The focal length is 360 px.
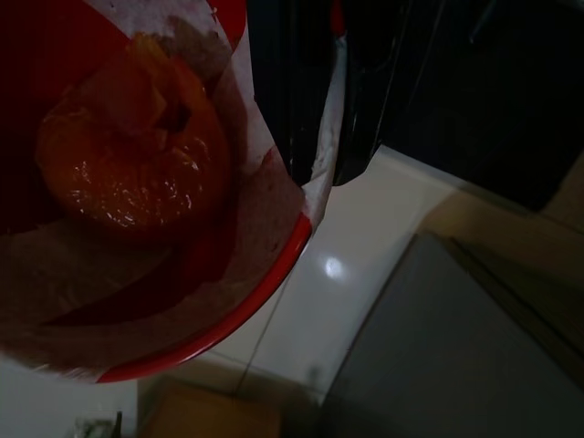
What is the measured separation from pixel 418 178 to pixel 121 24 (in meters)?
0.61

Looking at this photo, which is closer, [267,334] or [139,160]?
[139,160]

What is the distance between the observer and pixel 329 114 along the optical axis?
0.07 meters

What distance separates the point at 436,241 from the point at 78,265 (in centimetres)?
60.9

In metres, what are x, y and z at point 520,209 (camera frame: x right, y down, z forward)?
(0.499, -0.034, 0.787)

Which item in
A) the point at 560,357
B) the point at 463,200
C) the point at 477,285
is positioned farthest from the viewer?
the point at 463,200

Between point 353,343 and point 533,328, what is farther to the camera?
point 353,343

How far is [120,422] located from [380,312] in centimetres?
64.7

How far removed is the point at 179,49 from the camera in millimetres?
243

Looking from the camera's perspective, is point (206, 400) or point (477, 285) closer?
point (477, 285)

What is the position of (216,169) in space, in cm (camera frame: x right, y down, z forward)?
(-4.5, -3.3, 21.6)

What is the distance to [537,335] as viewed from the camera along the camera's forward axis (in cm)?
37.4

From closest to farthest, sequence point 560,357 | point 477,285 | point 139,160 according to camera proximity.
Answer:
point 139,160
point 560,357
point 477,285

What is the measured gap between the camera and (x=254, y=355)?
86.8 centimetres

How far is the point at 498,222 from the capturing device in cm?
79.2

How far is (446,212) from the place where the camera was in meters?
0.77

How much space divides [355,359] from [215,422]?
1.094 feet

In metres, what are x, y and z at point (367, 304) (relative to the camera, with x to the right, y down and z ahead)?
(0.170, 0.181, 0.827)

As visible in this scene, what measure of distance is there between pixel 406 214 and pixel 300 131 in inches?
28.75

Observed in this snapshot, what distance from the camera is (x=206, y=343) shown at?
0.14 m

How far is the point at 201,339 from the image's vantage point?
14.5cm

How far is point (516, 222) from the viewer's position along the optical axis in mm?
795

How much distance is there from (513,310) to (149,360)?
1.369ft
